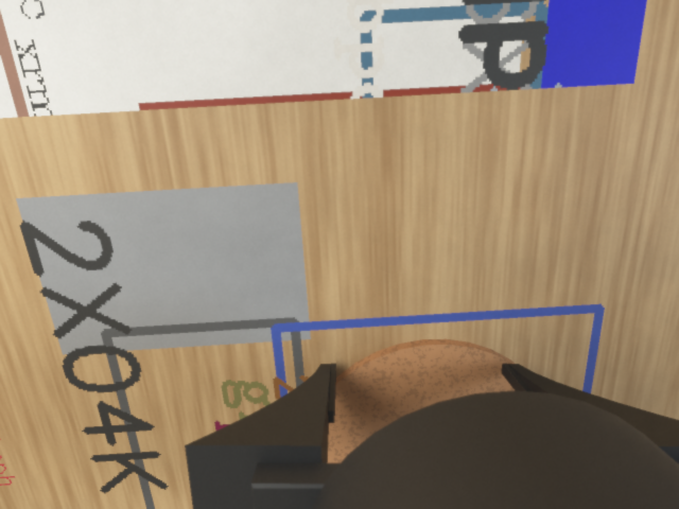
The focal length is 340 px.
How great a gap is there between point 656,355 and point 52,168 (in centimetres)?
22.6

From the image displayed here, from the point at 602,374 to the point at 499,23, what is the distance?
0.436 feet

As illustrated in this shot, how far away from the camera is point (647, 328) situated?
0.130 meters

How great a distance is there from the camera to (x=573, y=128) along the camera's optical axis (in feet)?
0.362

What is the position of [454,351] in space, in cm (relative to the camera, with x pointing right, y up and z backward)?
(4.2, -3.6, -12.6)

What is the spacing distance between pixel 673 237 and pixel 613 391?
0.209 feet

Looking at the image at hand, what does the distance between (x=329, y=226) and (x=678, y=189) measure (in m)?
0.119

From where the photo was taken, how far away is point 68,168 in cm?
11.0

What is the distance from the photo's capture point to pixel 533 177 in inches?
4.49

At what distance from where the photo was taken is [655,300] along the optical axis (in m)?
0.127

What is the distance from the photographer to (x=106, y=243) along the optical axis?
0.381 ft

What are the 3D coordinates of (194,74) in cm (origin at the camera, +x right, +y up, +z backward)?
(-4.4, 5.4, -10.3)

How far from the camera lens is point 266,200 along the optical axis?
4.48 inches

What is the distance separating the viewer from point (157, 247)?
0.384ft

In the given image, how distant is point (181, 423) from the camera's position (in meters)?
0.136

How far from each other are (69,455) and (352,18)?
192 millimetres

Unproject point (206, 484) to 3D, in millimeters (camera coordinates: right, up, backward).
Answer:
(-29, -49, -74)
